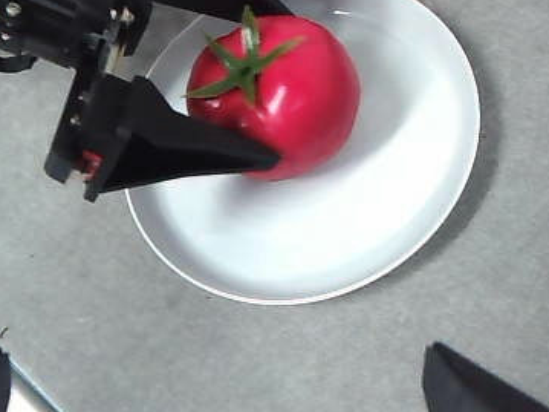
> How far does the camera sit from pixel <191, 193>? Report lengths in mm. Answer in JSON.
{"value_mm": 370}
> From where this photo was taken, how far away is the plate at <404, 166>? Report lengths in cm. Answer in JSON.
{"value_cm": 34.6}
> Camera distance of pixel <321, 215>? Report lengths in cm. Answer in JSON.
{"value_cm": 34.9}
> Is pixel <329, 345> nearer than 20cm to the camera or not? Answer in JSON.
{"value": false}
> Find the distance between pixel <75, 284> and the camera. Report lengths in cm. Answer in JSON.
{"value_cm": 37.4}
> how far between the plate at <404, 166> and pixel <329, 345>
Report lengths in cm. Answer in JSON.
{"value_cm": 9.5}
